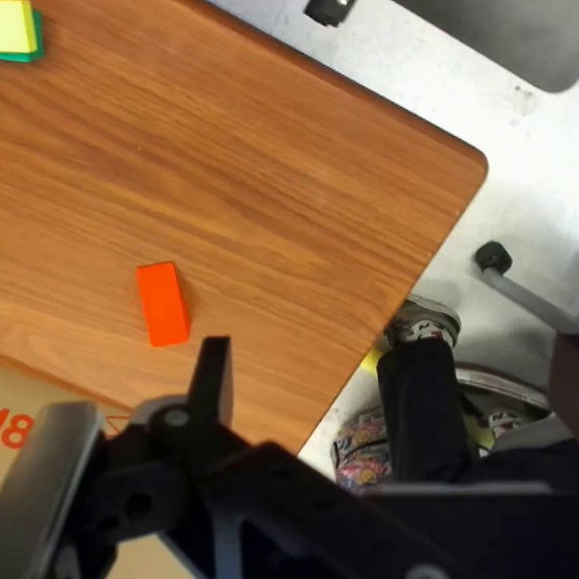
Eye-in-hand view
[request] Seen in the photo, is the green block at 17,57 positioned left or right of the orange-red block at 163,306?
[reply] Left
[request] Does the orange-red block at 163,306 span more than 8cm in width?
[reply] No
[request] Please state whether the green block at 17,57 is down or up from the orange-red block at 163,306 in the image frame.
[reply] Up
